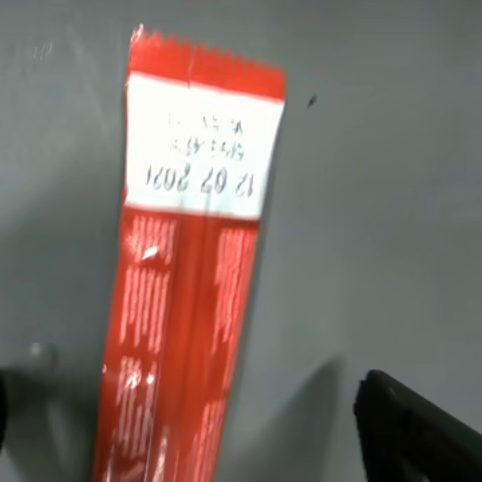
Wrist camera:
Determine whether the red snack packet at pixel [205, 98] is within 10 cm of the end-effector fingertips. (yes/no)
yes
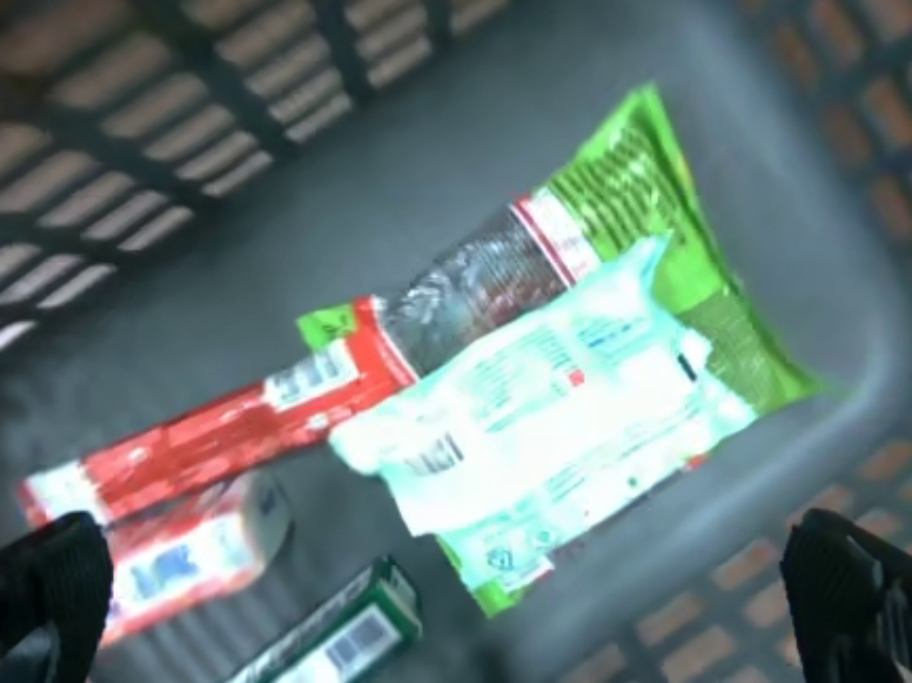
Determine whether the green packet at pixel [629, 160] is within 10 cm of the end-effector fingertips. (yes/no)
no
